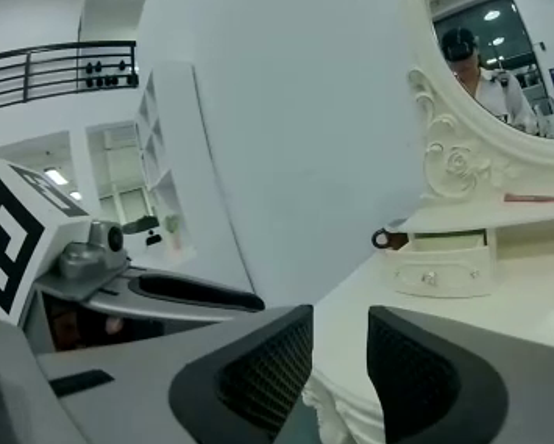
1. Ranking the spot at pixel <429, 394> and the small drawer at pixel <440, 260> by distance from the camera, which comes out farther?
small drawer at pixel <440, 260>
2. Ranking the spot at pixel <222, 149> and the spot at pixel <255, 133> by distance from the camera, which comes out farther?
spot at pixel <222, 149>
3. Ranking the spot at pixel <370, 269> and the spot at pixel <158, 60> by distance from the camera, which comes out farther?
spot at pixel <158, 60>
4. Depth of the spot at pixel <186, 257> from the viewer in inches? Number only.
56.2
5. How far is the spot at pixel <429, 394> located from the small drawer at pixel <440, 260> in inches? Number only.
12.2
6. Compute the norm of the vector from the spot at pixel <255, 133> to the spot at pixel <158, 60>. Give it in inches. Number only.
65.3
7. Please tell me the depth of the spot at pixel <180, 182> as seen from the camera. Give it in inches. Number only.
51.0
